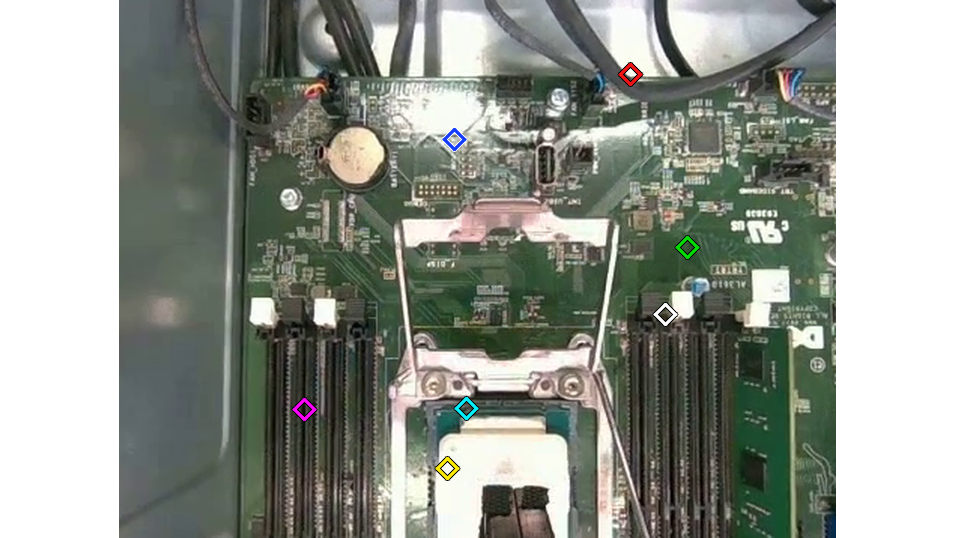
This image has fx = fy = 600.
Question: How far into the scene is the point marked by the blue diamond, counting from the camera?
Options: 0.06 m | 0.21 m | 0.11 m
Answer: 0.21 m

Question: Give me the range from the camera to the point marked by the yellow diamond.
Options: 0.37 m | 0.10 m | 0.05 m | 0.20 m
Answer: 0.20 m

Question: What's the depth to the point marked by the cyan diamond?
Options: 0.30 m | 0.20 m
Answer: 0.20 m

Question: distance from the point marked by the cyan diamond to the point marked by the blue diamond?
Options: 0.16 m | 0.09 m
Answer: 0.09 m

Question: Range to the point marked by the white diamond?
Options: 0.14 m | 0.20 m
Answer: 0.20 m

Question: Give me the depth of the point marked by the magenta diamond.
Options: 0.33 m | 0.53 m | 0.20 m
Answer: 0.20 m

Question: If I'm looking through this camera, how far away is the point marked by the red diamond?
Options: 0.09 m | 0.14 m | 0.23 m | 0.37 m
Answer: 0.23 m

